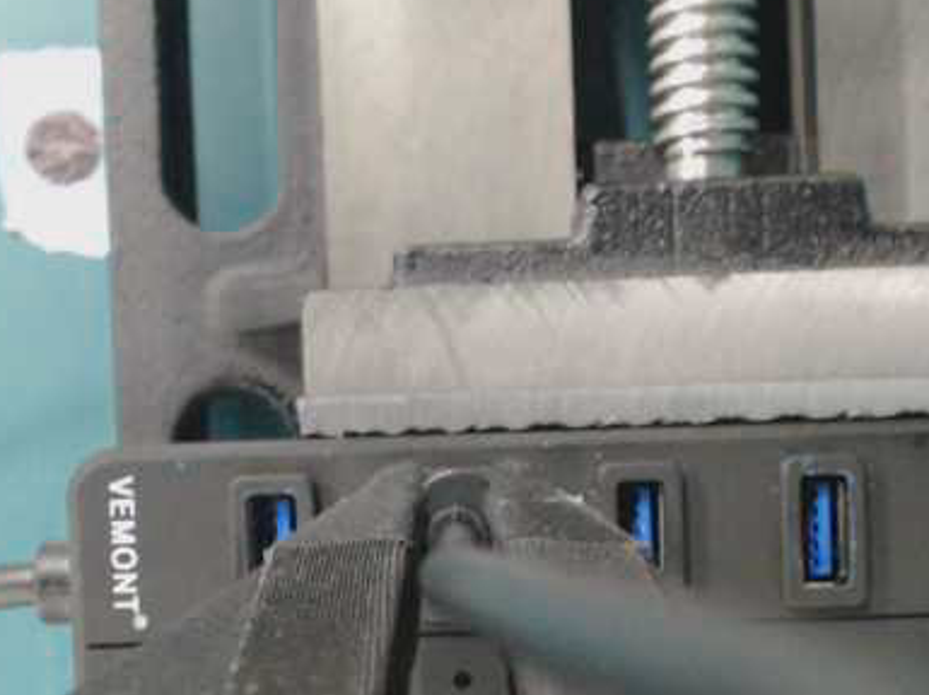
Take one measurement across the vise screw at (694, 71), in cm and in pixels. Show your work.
Physical span ≈ 1.3 cm
Edge pixels: (650, 71), (756, 71)
Span in the image = 756 − 650 = 106 px
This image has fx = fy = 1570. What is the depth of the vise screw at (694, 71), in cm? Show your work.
Distance from the camera = focal length × physical span / span in the image = 1570 × 1.3 / 106 = 19.3 cm
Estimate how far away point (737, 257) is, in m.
0.183
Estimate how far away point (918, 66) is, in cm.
20.3
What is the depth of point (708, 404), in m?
0.179
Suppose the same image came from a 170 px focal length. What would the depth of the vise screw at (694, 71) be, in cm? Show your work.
Distance from the camera = focal length × physical span / span in the image = 170 × 1.3 / 106 = 2.1 cm
